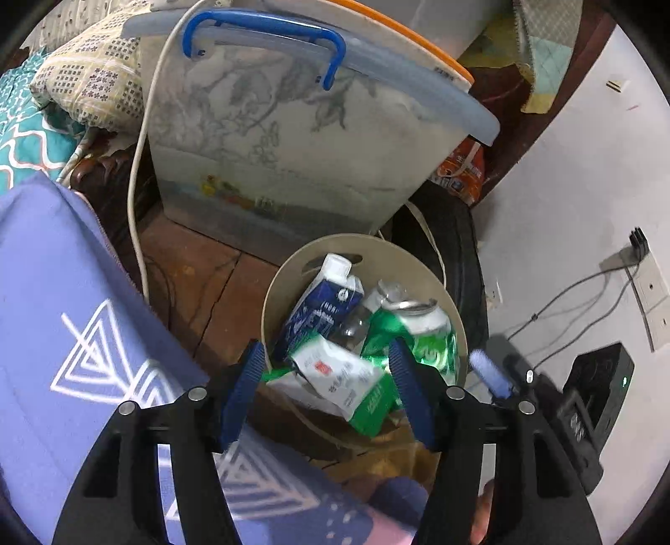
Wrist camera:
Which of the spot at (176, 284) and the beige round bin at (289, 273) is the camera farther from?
That's the spot at (176, 284).

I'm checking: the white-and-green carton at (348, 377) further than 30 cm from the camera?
no

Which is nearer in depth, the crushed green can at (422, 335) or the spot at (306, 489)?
The spot at (306, 489), by the look of it.

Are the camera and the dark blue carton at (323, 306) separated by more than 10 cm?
yes

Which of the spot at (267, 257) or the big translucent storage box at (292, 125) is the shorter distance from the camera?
The big translucent storage box at (292, 125) sits closer.

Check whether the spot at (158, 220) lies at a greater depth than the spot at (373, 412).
yes

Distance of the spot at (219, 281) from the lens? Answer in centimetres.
The spot at (219, 281) sits about 42.5 cm away.

